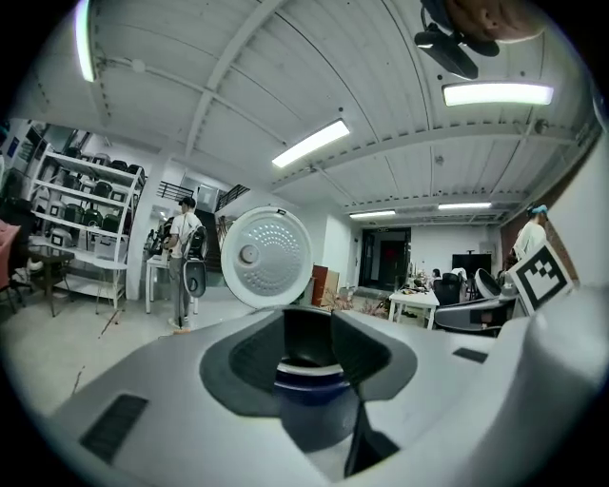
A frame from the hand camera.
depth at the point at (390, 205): 3310mm.
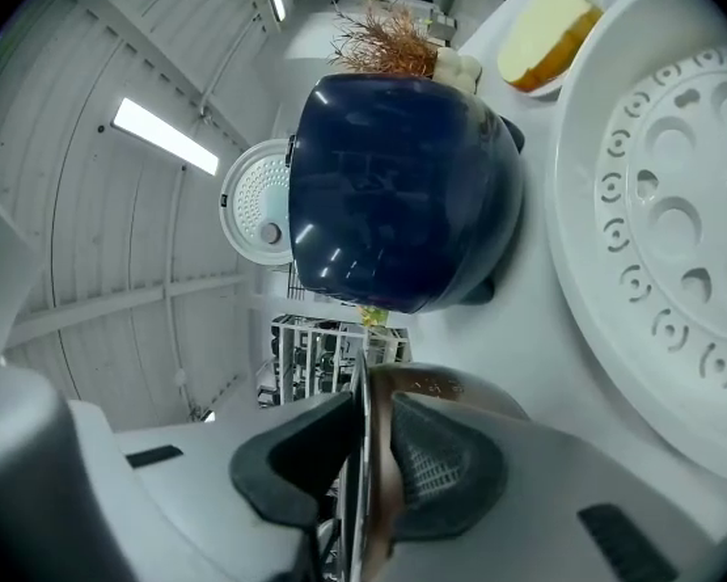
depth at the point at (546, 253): 132mm.
